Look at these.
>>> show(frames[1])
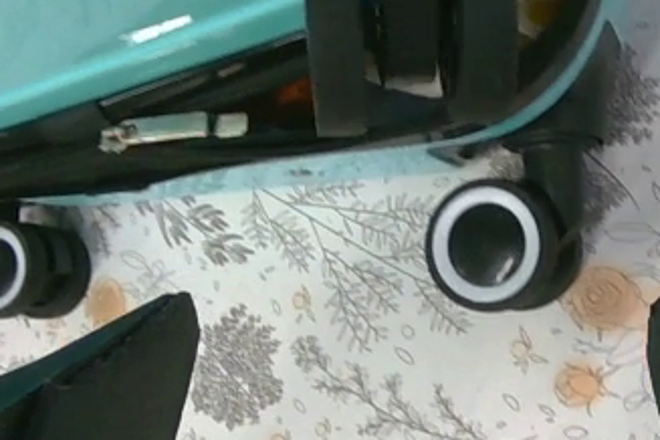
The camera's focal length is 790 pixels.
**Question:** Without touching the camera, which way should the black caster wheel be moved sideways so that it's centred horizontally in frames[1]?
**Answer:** left

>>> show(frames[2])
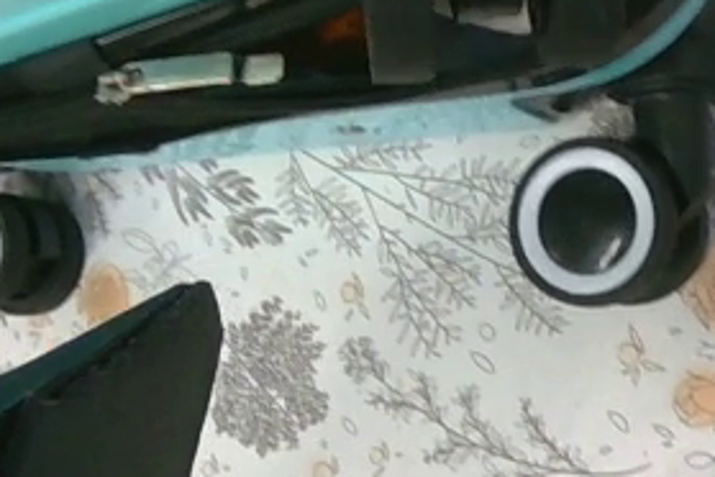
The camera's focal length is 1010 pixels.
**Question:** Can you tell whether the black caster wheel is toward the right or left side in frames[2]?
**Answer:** right

